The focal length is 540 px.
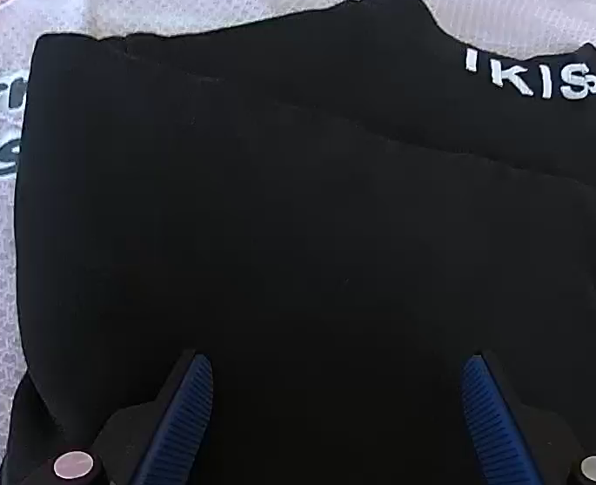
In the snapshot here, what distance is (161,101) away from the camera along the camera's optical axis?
0.513 ft

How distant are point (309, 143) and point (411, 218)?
39mm

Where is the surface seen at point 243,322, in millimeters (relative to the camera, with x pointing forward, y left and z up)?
(123, 13, -18)

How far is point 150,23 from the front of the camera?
20.6cm

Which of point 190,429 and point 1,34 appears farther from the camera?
point 1,34

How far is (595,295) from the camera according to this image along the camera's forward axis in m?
0.155

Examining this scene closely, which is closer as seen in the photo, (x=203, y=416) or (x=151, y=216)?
(x=203, y=416)

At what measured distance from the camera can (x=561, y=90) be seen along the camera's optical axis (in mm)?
229

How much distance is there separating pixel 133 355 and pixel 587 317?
0.130 meters

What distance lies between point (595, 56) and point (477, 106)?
11.8 cm

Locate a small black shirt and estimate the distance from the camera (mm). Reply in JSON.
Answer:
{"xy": [336, 237], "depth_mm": 144}

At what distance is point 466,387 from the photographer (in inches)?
4.39

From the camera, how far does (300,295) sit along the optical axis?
0.429 ft

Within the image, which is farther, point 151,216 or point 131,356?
point 151,216

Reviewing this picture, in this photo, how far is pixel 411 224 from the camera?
155mm

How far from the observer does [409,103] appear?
19.5cm

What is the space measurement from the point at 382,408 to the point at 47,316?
3.08 inches

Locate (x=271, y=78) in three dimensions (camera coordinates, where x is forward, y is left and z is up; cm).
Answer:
(18.4, 1.0, 5.8)
